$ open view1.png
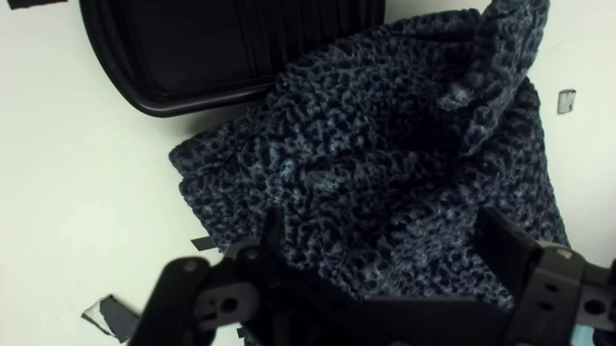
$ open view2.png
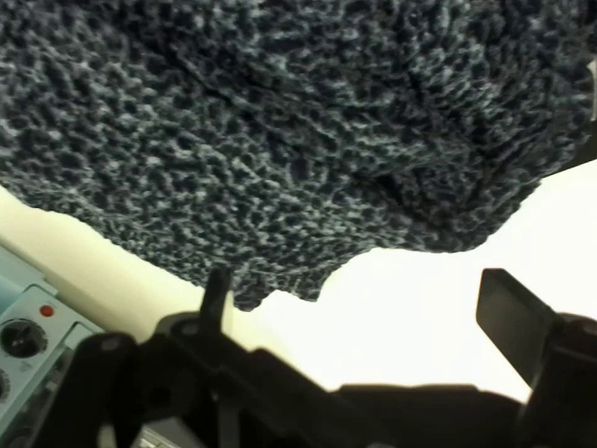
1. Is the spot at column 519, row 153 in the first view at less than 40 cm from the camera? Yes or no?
yes
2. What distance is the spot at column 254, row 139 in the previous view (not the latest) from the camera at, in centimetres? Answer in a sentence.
The distance from the camera to the spot at column 254, row 139 in the previous view (not the latest) is 27.5 cm.
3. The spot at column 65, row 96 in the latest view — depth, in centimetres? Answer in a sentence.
Along the camera's viewing axis, the spot at column 65, row 96 in the latest view is 23.8 cm out.
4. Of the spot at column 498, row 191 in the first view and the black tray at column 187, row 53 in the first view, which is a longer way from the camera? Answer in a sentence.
From the camera's viewpoint, the farther of the spot at column 498, row 191 in the first view and the black tray at column 187, row 53 in the first view is the black tray at column 187, row 53 in the first view.
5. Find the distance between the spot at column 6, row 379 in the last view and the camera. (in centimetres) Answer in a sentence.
The distance between the lens and the spot at column 6, row 379 in the last view is 36.9 cm.
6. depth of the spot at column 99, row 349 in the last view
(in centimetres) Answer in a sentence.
The estimated depth of the spot at column 99, row 349 in the last view from the camera is 10.1 cm.
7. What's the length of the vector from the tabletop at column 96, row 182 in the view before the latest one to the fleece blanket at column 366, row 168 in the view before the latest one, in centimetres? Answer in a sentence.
The straight-line distance between the tabletop at column 96, row 182 in the view before the latest one and the fleece blanket at column 366, row 168 in the view before the latest one is 30.1 cm.
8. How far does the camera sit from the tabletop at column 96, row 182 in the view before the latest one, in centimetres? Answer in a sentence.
The estimated depth of the tabletop at column 96, row 182 in the view before the latest one from the camera is 38.8 cm.
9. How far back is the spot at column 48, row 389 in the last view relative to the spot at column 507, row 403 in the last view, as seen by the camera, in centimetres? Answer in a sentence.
Seen from the camera, the spot at column 48, row 389 in the last view lies further off than the spot at column 507, row 403 in the last view by about 31.3 cm.
